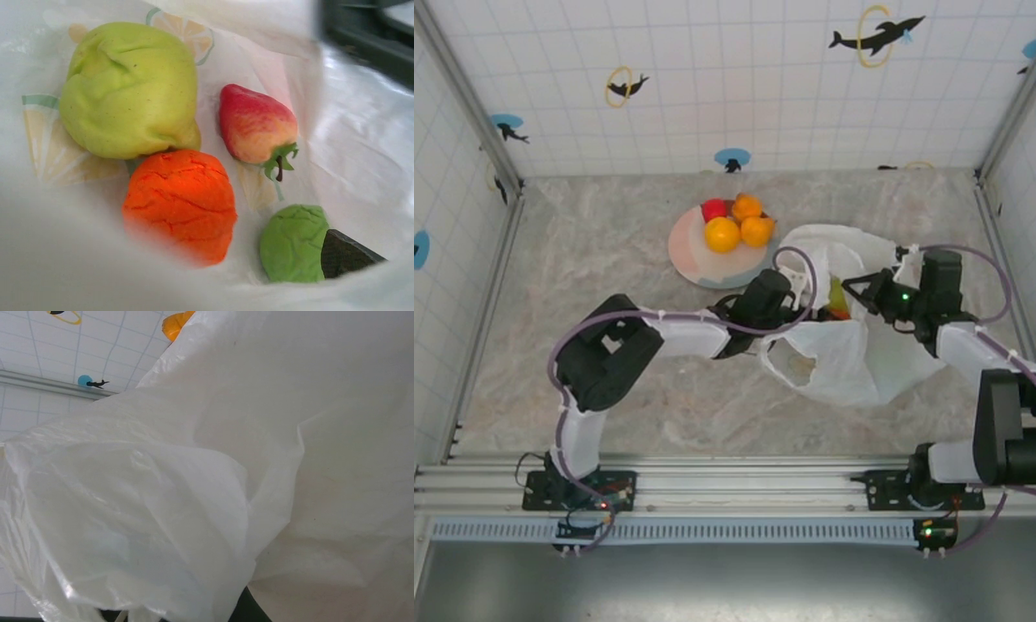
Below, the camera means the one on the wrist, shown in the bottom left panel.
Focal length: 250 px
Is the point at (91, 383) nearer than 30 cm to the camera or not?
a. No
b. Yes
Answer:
a
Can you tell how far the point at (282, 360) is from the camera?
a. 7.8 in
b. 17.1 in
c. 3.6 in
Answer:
a
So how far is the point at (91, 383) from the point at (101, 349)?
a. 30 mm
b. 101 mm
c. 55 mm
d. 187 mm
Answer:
d
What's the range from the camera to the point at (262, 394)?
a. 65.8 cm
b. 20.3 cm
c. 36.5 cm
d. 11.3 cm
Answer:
b
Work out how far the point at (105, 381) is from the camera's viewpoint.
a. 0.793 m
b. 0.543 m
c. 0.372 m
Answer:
a
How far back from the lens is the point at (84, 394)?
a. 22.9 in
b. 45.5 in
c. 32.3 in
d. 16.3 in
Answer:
c
